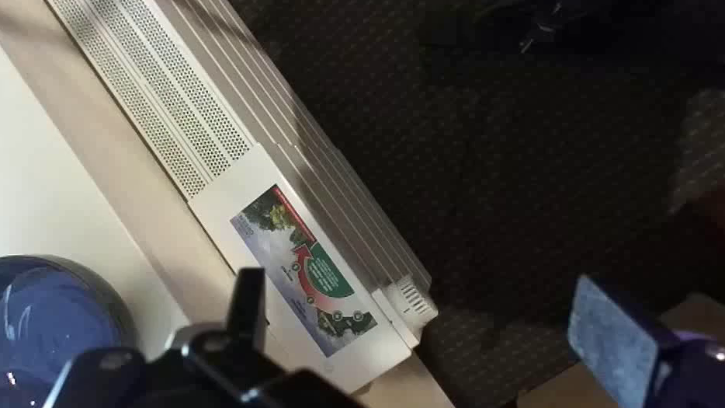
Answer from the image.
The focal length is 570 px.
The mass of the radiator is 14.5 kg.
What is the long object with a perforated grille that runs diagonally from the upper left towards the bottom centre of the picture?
It is a radiator.
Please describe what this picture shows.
The picture shows a white radiator with a printed label on it, beside a dark patterned carpet and a pale surface holding a blue round object, with parts of a dark gripper visible along the bottom edge.
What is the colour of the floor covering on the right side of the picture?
The floor covering is dark brown, nearly black.
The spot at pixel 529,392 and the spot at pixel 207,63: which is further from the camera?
The spot at pixel 529,392.
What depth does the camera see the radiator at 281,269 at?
26.4in.
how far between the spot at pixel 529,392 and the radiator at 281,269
29.8in.
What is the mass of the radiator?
The mass of the radiator is 14.5 kg.
